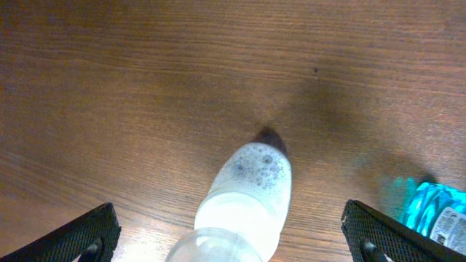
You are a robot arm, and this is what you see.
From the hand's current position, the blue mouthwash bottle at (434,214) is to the right.
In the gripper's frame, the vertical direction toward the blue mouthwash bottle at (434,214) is down.
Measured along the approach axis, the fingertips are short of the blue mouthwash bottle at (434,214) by 6.0 cm.
